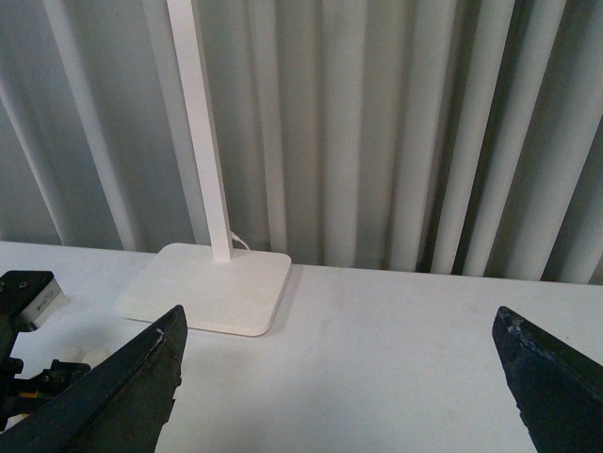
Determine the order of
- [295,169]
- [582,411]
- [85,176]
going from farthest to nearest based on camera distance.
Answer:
1. [85,176]
2. [295,169]
3. [582,411]

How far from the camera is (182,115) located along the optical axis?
1.781 feet

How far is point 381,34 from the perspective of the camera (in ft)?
1.53

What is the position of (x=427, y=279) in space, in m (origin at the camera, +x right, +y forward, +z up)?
(0.189, 0.564, -0.073)

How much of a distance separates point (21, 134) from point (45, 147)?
41 millimetres

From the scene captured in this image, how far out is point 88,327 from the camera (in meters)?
0.48

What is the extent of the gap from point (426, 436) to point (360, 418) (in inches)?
2.45

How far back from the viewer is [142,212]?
0.68 m

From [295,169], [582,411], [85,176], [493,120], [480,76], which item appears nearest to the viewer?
[582,411]

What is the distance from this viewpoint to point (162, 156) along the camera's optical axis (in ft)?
1.99

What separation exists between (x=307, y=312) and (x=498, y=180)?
0.30 metres

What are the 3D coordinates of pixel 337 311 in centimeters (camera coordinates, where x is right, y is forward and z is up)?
(4.8, 50.0, -10.7)

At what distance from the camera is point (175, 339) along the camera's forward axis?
3.60 inches

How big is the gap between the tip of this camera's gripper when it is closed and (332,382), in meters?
0.33

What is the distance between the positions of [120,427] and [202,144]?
43.8cm

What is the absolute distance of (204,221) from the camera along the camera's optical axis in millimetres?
627

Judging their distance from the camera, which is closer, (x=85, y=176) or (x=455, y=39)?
(x=455, y=39)

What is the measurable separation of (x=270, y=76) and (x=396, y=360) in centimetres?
39.1

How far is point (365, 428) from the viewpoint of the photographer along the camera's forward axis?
14.05 inches

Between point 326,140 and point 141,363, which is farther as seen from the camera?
point 326,140

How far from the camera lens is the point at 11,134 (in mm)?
595

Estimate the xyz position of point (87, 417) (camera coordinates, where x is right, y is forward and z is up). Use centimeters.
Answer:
(-3.6, 6.2, -3.1)

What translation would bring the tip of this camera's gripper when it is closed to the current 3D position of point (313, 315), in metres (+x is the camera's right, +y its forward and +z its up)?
(0.007, 0.394, -0.089)

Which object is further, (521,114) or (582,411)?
(521,114)

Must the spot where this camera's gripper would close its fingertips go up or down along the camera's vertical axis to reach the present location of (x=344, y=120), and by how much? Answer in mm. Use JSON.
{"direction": "up", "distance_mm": 173}

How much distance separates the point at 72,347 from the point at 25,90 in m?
0.41

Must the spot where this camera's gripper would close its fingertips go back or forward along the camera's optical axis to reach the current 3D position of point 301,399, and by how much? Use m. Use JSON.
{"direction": "forward", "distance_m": 0.285}
